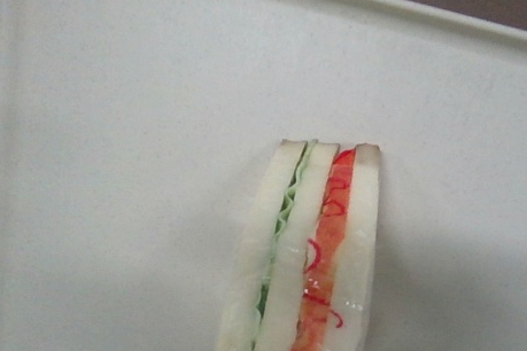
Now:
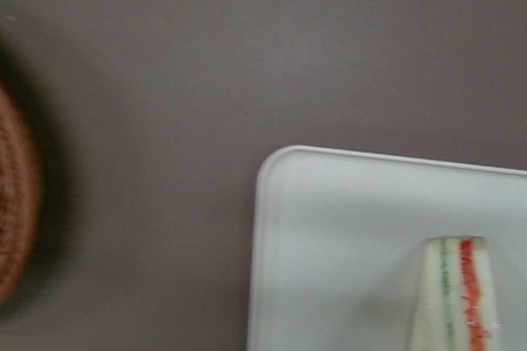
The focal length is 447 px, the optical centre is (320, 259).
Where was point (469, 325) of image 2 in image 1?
[304, 294]
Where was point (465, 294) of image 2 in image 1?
[316, 237]
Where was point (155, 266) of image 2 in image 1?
out of view
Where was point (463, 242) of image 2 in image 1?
[341, 152]
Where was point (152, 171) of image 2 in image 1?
out of view
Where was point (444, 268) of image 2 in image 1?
[292, 190]
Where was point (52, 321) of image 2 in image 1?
out of view
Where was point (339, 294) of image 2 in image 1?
[121, 228]
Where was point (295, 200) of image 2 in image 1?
[45, 35]
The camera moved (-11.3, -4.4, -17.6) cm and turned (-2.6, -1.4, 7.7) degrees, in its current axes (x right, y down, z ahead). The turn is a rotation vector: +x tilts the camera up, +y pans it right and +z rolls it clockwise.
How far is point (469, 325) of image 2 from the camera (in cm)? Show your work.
In image 1: (304, 294)
Lens distortion: small
With the camera's turn undone = (304, 294) rotated by (2.6, 1.4, -7.7) degrees = (318, 275)
Shift in x = 318 − 469 = -151 px
Pixels from centre = 318 − 320 = -2 px
Depth = (focal length × move right − pixels from centre × move ahead) ÷ shift = (447 × (-11.3) − (-2) × (-17.6)) ÷ (-151) = (-5051.1 − 35.2) ÷ (-151) = -5086.3 ÷ (-151) = 33.7 cm
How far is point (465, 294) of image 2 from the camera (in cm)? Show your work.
In image 1: (316, 237)
Lens distortion: small
With the camera's turn undone = (316, 237) rotated by (2.6, 1.4, -7.7) degrees = (323, 217)
Shift in x = 323 − 465 = -142 px
Pixels from centre = 323 − 320 = 3 px
Depth = (focal length × move right − pixels from centre × move ahead) ÷ shift = (447 × (-11.3) − 3 × (-17.6)) ÷ (-142) = (-5051.1 − (-52.8)) ÷ (-142) = -4998.3 ÷ (-142) = 35.2 cm
